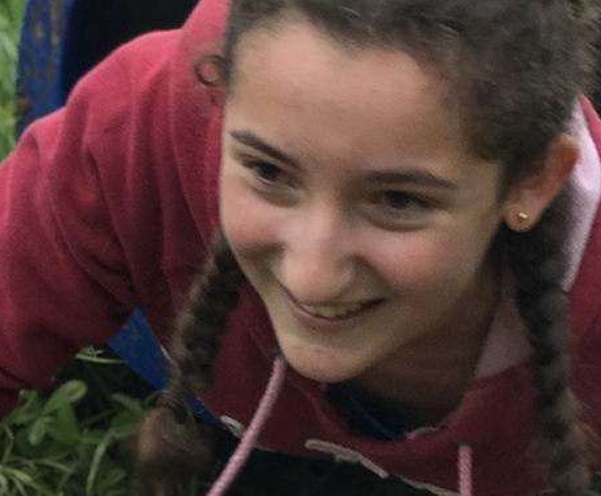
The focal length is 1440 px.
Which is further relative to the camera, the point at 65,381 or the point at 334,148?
the point at 65,381

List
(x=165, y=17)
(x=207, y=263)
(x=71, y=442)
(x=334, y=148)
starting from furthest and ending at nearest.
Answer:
1. (x=165, y=17)
2. (x=71, y=442)
3. (x=207, y=263)
4. (x=334, y=148)

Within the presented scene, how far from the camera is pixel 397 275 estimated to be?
1360 mm

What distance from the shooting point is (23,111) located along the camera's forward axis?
2.21 metres

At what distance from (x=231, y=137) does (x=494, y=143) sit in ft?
0.82

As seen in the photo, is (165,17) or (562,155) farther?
(165,17)

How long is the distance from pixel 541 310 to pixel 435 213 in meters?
0.19

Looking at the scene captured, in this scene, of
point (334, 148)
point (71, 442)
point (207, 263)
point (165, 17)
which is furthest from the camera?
point (165, 17)

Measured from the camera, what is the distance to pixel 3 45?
2588 mm

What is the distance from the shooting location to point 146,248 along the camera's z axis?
172 centimetres

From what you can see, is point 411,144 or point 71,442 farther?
point 71,442

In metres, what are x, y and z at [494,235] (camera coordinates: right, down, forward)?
(0.20, -0.01, 1.50)

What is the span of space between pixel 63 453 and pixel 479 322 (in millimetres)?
726

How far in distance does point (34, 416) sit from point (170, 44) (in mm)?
628

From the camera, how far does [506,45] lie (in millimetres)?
1323

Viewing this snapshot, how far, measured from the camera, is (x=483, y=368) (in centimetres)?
157

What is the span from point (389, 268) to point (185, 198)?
0.36 meters

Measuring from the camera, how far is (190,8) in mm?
2885

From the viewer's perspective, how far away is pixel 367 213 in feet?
4.40

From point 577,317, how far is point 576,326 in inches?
0.5

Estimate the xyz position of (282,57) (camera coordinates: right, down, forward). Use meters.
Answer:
(-0.02, -0.17, 1.31)

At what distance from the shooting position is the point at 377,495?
7.86ft

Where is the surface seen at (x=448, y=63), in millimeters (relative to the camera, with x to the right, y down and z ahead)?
(133, -165, 1286)
